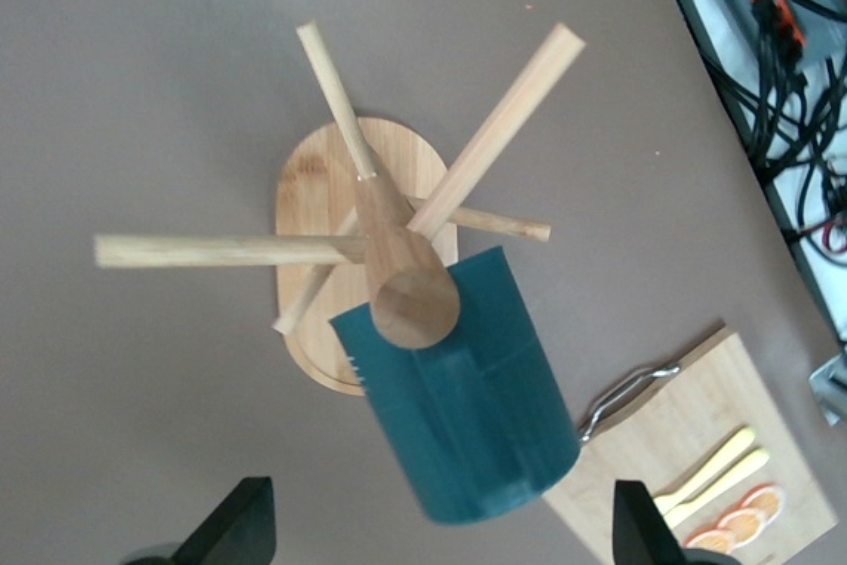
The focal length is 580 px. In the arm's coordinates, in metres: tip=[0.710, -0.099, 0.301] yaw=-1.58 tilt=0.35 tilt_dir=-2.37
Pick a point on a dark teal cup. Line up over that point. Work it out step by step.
Dark teal cup: at (469, 408)
Where the gripper would land: (419, 430)
Offset right in the picture: about 0.017 m
Offset up in the picture: about 0.010 m
Picture right, in the arm's axes = (cos(yaw), sin(yaw)) = (cos(-1.58), sin(-1.58)) = (-0.009, -1.000)
Picture up, in the arm's axes = (-sin(yaw), cos(yaw)) = (1.000, -0.009)
Move = offset right * picture right + offset up * picture up = 0.017 * (-0.009, -1.000) + 0.010 * (1.000, -0.009) = (0.010, -0.017) m
Goal = tip + move = (0.710, -0.099) + (0.010, -0.017) = (0.720, -0.116) m
Distance to move = sqrt(0.010^2 + (-0.017)^2) = 0.01972 m
Lined up before the move (within 0.02 m)? 0.01972 < 0.02, so yes
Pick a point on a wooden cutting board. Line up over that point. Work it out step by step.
Wooden cutting board: at (660, 436)
Where the gripper would land: (419, 430)
Offset right in the picture: about 0.264 m
Offset up in the picture: about -0.202 m
Picture right, in the arm's axes = (cos(yaw), sin(yaw)) = (cos(-1.58), sin(-1.58)) = (-0.009, -1.000)
Picture up, in the arm's axes = (-sin(yaw), cos(yaw)) = (1.000, -0.009)
Move = offset right * picture right + offset up * picture up = 0.264 * (-0.009, -1.000) + (-0.202) * (1.000, -0.009) = (-0.204, -0.262) m
Goal = tip + move = (0.710, -0.099) + (-0.204, -0.262) = (0.506, -0.361) m
Distance to move = sqrt((-0.204)^2 + (-0.262)^2) = 0.332 m
Lined up before the move (within 0.02 m)? 0.332 >= 0.02, so no
